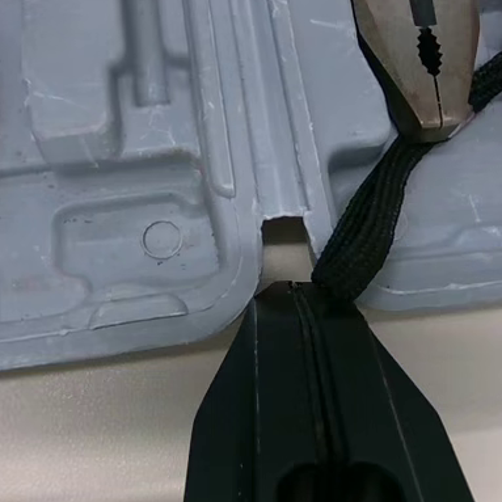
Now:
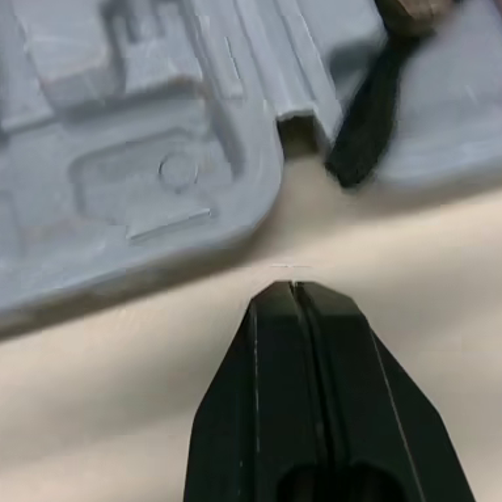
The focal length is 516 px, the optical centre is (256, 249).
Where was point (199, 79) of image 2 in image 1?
[197, 155]
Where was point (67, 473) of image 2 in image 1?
out of view
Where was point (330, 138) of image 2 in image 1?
[316, 250]
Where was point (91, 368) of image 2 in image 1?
[37, 434]
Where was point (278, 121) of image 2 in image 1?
[265, 221]
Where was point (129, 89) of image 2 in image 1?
[124, 155]
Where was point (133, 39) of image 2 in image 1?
[137, 101]
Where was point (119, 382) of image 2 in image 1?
[63, 452]
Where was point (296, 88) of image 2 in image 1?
[291, 188]
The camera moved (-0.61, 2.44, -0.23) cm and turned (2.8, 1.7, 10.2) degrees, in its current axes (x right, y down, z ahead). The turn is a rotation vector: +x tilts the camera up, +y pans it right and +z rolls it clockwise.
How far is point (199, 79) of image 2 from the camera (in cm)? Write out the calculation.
Same point in image 1: (197, 155)
Lens distortion: small
With the camera's turn undone = (197, 155) rotated by (-2.8, -1.7, -10.2) degrees = (169, 194)
Shift in y = 194 - 79 = 115 px
Pixels from centre = 194 - 249 = -55 px
Depth = (focal length * move down - pixels from centre * move ahead) / shift = (516 * 2.44 - (-55) * (-0.23)) / 115 = (1259.04 - 12.65) / 115 = 1246.39 / 115 = 10.8 cm
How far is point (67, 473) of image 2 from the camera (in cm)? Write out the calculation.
Same point in image 1: out of view, so can't triangulate
Estimated depth ~ 9.1 cm
